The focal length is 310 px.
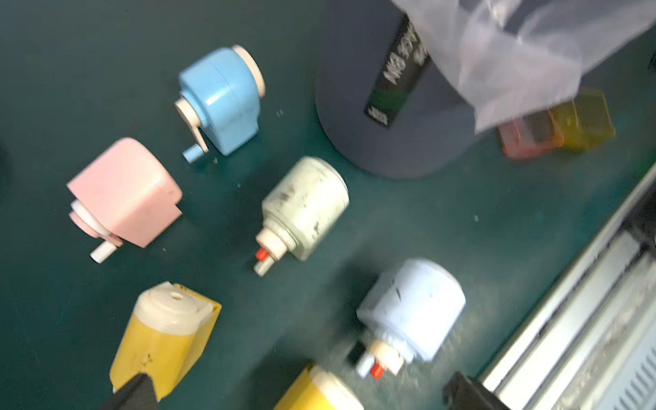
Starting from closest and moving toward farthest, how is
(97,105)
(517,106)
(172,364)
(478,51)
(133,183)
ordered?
(478,51) → (517,106) → (172,364) → (133,183) → (97,105)

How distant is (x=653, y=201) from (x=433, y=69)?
0.390 m

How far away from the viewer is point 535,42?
160 millimetres

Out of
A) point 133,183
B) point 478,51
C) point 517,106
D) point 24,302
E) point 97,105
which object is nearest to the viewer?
point 478,51

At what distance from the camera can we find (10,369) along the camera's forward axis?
0.796ft

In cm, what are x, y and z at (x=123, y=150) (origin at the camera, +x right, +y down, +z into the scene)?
(-16.7, -4.1, 24.1)

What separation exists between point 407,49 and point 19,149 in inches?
15.17

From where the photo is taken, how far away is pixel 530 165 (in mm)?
399

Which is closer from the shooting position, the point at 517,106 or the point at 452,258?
the point at 517,106

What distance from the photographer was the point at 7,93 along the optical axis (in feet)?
1.035

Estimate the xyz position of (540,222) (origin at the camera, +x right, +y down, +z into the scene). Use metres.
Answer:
(0.241, 0.020, 0.377)

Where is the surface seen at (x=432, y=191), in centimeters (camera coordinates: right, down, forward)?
(11.6, -1.3, 36.5)

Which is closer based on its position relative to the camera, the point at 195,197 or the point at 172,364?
the point at 172,364

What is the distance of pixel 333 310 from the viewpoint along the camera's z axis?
30.6 centimetres

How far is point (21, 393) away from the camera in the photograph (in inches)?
9.41

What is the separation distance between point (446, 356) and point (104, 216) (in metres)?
0.329

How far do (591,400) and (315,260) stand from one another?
29.8cm

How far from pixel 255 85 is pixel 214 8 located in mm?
182

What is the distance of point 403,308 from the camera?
0.236 m

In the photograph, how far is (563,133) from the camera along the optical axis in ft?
1.320

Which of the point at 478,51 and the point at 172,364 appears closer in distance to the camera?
the point at 478,51

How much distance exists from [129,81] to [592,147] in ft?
1.830

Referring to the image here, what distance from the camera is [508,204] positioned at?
377mm
